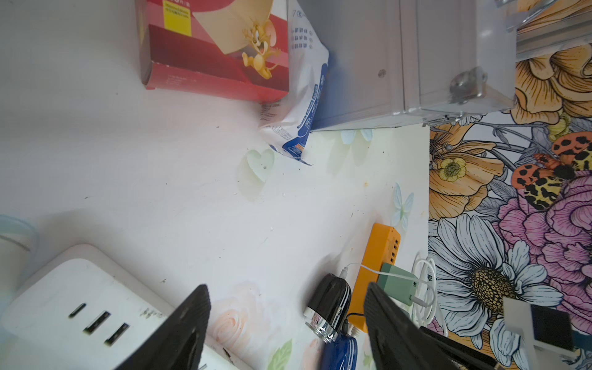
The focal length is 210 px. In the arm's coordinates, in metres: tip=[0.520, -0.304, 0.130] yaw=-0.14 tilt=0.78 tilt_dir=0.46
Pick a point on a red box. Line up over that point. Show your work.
Red box: at (211, 53)
Going straight down, the gripper lands at: (207, 232)
Gap right in the picture ≈ -0.008 m
Gap up in the picture ≈ 0.126 m
Picture right, in the arm's axes = (cos(yaw), sin(yaw)) = (cos(-0.14), sin(-0.14)) = (0.990, -0.140)
Picture up, in the arm's axes = (-sin(yaw), cos(yaw)) = (0.140, 0.990)
Move = gap right · picture right + gap up · picture up = -0.008 · (0.990, -0.140) + 0.126 · (0.140, 0.990) = (0.010, 0.126) m
New position = tip + move = (0.520, -0.304) + (0.010, 0.126) = (0.530, -0.178) m
Length of the move = √(0.010² + 0.126²) = 0.126 m
Already lined up (within 0.02 m)? 0.126 ≥ 0.02, so no
